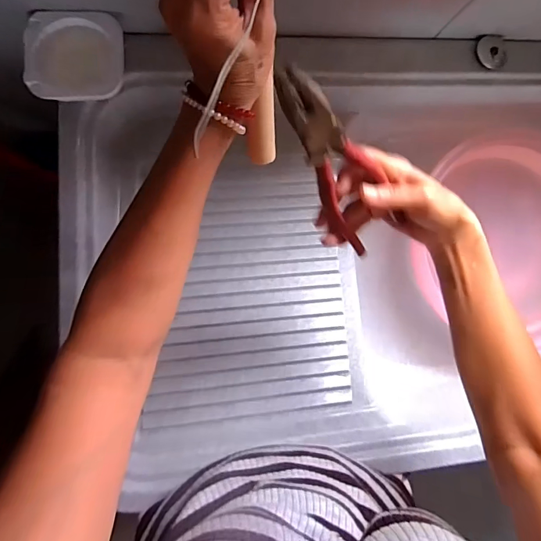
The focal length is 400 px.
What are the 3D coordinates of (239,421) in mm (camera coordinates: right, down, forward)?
(-35, 178, 555)

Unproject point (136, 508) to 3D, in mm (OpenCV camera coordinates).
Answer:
(-141, 248, 514)

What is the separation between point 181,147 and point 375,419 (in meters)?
0.447

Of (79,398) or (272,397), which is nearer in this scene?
(79,398)

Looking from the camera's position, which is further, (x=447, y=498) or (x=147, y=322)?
(x=447, y=498)

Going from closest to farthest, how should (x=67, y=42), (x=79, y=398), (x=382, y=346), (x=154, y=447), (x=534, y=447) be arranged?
(x=79, y=398)
(x=534, y=447)
(x=67, y=42)
(x=154, y=447)
(x=382, y=346)

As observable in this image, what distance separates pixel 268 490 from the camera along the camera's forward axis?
391 millimetres

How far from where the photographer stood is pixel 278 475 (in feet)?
1.413

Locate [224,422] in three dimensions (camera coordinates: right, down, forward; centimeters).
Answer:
(-5.3, 17.9, 55.5)

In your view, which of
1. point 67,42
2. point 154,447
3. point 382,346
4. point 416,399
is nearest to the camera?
point 67,42

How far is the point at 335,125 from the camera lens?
0.892ft

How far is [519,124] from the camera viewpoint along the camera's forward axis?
0.637m

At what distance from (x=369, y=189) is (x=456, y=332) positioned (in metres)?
0.164

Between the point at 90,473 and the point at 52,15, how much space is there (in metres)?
0.439

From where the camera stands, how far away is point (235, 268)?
578mm

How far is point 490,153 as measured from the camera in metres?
0.676

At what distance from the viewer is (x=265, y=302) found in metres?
0.571

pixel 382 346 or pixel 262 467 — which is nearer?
pixel 262 467

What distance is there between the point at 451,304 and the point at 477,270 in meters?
0.041

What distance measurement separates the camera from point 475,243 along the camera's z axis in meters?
0.352

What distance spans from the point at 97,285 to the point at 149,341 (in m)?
0.053

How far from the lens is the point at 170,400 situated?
1.811ft

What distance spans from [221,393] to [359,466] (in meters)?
0.186
